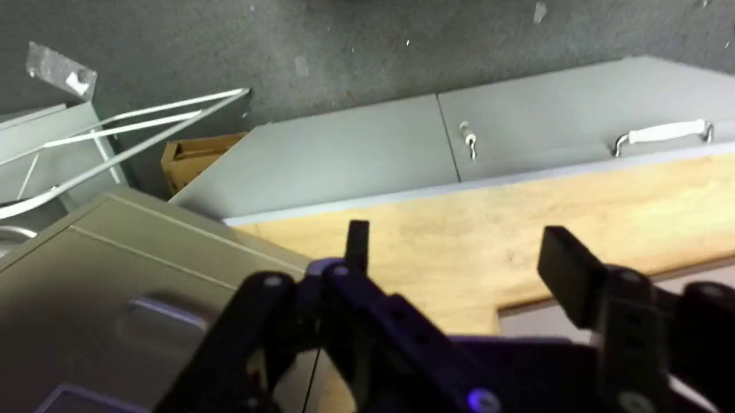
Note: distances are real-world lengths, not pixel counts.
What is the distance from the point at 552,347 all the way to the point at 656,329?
0.071 feet

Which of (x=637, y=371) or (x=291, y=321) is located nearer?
(x=637, y=371)

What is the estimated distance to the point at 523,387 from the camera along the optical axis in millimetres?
82

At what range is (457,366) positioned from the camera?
76 millimetres

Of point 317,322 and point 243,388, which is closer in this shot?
point 243,388

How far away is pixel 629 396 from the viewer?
7.0 cm

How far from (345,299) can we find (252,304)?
23mm

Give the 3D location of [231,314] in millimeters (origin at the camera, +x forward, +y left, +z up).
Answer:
(101, 33, -26)

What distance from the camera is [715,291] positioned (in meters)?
0.111

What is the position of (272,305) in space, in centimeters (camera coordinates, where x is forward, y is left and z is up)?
(10.4, 2.4, -2.4)

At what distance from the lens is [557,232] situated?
15.3 centimetres

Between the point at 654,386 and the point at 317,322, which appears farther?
the point at 317,322

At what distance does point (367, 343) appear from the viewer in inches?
3.75

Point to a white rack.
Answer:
(113, 160)

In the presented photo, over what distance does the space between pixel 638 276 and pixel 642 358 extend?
4.8 cm

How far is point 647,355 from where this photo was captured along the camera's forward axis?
0.270ft

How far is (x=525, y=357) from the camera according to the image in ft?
0.298
